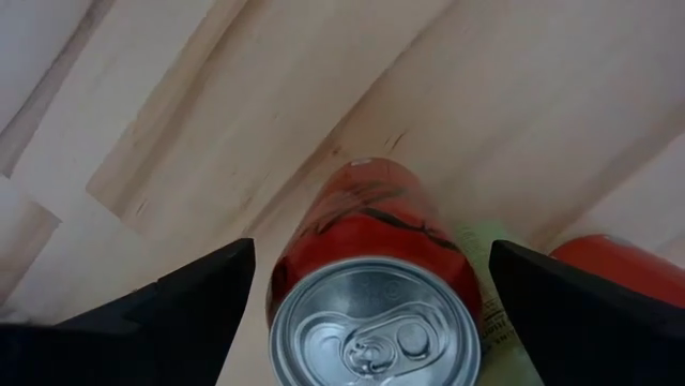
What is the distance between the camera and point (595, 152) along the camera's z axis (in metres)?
0.193

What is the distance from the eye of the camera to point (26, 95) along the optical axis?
206 millimetres

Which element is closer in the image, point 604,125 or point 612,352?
point 612,352

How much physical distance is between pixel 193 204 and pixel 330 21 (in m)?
0.135

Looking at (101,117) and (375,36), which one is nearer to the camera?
(375,36)

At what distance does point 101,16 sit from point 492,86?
0.725ft

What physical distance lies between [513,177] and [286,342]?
0.163 meters

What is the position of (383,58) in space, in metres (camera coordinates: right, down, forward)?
(0.021, -0.075, 0.188)

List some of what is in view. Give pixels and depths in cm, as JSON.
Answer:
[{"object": "red cola can", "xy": [374, 311], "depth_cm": 8.8}]

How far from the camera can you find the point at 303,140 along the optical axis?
0.202 metres

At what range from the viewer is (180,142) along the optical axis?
20.7cm

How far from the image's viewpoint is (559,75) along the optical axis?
7.25 inches

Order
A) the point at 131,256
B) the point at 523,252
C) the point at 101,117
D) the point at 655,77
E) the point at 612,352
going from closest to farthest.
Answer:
1. the point at 612,352
2. the point at 523,252
3. the point at 655,77
4. the point at 101,117
5. the point at 131,256

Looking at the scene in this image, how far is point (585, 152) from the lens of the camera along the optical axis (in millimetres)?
193

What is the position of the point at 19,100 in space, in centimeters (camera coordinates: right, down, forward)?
(-19.6, -5.8, 20.7)

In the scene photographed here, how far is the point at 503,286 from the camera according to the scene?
0.327ft

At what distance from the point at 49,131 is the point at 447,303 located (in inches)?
9.86

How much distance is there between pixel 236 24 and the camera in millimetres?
188
